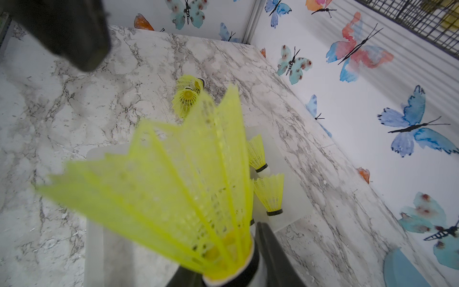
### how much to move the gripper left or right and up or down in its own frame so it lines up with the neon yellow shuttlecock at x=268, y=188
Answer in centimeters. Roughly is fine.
right 6cm; down 9cm

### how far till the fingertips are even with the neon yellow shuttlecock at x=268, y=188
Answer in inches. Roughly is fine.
about 6in

